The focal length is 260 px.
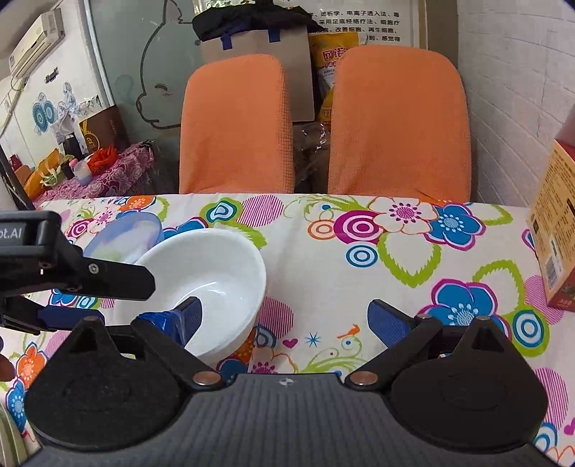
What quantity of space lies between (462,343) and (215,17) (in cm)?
116.2

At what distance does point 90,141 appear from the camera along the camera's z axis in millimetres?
1254

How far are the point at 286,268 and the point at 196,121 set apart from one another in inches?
26.38

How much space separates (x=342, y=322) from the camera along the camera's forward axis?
190 millimetres

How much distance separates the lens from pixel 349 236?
0.257 m

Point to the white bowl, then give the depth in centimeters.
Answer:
(216, 273), 22.7 centimeters

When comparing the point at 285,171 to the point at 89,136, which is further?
the point at 89,136

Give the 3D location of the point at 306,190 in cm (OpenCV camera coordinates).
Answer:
(5.9, -14.6, 87.4)

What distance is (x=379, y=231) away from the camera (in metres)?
0.255

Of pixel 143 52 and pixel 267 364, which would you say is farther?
pixel 143 52

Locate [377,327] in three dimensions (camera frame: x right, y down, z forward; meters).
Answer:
(0.043, 0.045, 0.119)

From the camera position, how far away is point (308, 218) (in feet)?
0.935

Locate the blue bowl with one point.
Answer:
(126, 234)

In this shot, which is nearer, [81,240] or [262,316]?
[262,316]

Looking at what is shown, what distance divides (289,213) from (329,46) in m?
0.899

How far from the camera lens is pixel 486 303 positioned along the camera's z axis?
17.4 centimetres

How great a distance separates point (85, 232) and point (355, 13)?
1135 millimetres

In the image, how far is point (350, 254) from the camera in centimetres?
24.0

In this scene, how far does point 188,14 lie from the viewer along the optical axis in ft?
2.921
